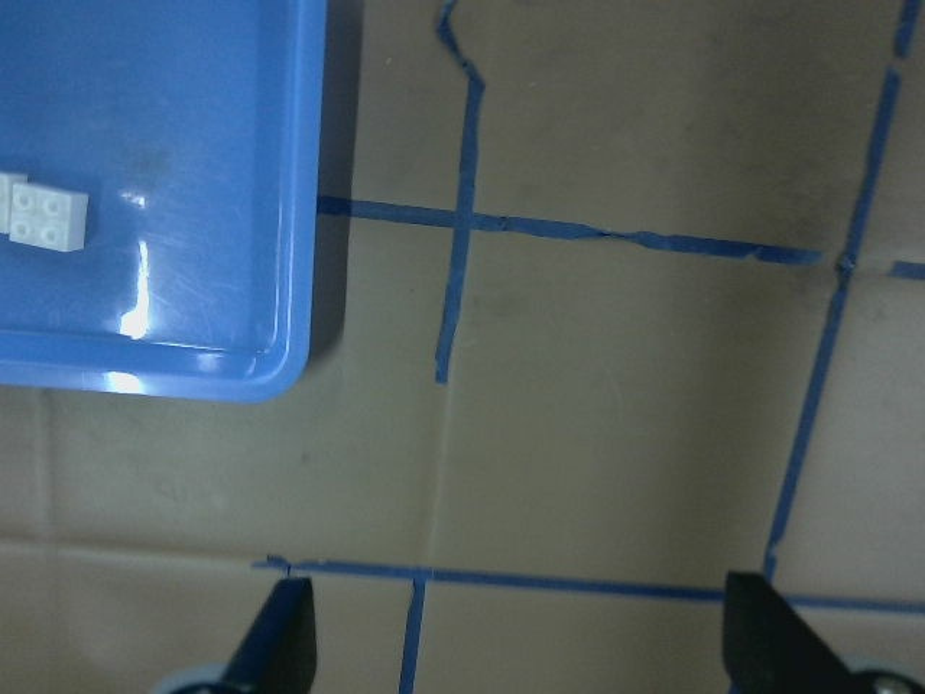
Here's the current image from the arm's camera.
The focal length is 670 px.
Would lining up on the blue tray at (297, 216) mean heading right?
no
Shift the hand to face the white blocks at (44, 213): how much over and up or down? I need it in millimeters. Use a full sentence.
Pointing the fingers straight at the white blocks at (44, 213) calls for a shift of 246 millimetres left and 108 millimetres up.
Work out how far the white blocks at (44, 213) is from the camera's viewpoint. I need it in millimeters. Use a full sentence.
In this image, the depth of the white blocks at (44, 213) is roughly 371 millimetres.
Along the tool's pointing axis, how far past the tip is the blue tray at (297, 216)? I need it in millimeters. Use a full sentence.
The forward offset of the blue tray at (297, 216) from the gripper's fingertips along the tool axis is 218 millimetres.
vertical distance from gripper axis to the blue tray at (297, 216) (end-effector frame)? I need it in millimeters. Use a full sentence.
The gripper-frame vertical offset from the gripper line to the blue tray at (297, 216) comes out to 105 millimetres up.
